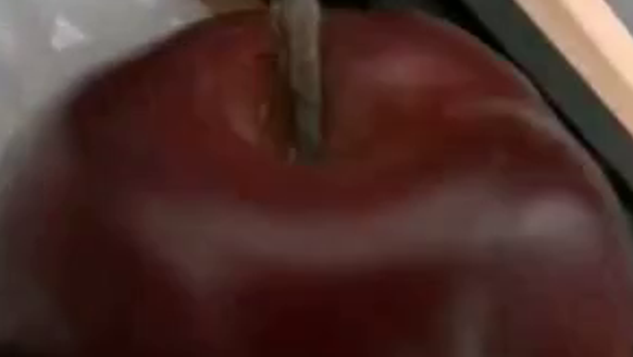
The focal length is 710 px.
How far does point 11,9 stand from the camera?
0.360ft

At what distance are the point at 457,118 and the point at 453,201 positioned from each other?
0.012 metres

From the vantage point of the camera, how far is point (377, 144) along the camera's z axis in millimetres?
76

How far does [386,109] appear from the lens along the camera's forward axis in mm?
80

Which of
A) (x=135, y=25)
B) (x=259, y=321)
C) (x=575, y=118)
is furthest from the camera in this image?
(x=575, y=118)

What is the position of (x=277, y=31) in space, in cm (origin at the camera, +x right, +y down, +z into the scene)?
(-0.5, -1.7, 8.3)

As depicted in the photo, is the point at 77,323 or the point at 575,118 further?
the point at 575,118

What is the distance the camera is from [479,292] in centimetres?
6.8

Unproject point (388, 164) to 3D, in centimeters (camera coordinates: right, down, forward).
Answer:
(0.7, -0.1, 7.4)

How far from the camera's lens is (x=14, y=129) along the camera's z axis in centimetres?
11.2

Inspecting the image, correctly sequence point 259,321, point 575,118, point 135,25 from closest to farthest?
point 259,321 < point 135,25 < point 575,118

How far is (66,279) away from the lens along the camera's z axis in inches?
2.87

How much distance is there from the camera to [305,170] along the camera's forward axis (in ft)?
0.241

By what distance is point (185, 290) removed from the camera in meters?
0.067

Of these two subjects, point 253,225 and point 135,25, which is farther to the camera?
point 135,25

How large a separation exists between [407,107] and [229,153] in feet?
0.066

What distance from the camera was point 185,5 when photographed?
4.89 inches

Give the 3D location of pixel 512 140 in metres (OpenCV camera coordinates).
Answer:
(0.019, -0.004, 0.078)

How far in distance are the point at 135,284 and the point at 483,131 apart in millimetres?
39

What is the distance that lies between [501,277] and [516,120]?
0.065 feet

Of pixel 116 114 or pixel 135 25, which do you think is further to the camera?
pixel 135 25
